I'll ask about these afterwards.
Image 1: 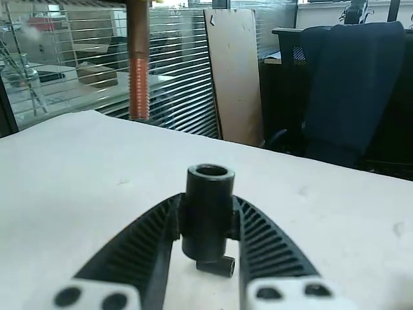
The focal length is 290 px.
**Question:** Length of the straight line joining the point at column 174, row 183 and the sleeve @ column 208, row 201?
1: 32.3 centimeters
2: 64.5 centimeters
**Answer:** 1

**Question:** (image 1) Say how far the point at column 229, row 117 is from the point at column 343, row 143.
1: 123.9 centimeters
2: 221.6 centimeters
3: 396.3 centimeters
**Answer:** 1

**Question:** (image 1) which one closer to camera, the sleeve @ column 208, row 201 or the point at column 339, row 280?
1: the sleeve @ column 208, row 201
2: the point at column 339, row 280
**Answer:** 1

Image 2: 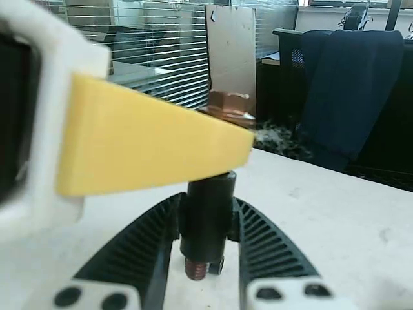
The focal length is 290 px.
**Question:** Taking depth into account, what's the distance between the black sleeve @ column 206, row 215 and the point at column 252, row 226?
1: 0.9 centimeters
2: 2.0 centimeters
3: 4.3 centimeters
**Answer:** 2

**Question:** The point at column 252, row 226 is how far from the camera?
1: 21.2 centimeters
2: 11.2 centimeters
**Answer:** 2

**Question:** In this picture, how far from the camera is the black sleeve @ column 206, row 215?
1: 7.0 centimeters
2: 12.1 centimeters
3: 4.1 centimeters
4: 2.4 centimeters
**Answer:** 2

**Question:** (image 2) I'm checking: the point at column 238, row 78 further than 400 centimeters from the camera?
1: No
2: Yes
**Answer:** 1

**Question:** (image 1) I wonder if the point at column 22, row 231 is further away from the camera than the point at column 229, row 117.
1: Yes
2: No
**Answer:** 2

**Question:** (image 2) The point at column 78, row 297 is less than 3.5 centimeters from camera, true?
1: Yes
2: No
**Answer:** 2

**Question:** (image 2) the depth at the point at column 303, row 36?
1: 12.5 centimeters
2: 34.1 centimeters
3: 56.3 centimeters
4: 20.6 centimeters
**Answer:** 3

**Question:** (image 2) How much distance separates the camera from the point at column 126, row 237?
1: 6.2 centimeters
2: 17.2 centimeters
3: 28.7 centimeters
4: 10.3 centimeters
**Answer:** 4

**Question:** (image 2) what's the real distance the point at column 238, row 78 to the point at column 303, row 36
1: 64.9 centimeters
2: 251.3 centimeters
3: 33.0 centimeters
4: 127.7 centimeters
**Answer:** 4

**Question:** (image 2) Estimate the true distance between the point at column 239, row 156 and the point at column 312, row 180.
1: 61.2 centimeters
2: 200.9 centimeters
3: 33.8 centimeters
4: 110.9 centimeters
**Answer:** 3

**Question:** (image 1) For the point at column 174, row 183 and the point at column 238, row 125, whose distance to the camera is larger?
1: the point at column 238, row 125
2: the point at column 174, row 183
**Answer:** 1

